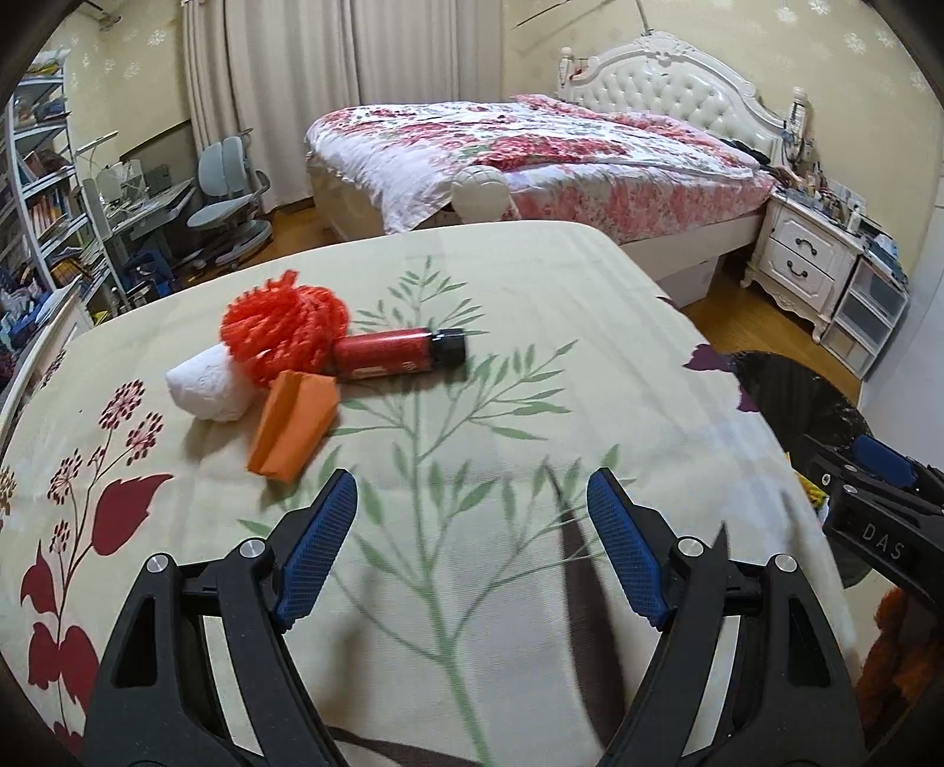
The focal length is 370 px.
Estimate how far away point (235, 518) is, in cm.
13.3
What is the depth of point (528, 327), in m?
0.22
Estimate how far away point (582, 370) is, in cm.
19.6
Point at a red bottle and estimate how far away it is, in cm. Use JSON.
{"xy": [418, 350], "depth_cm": 18.2}
